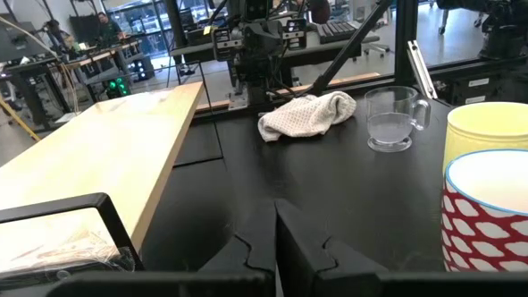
- the patterned mug at [487, 195] along-axis offset from the gripper tips: 7.9 cm
- gap fingertips the yellow mug at [500, 134]: 29.1 cm
- the patterned mug at [487, 195] left/right of gripper: Right
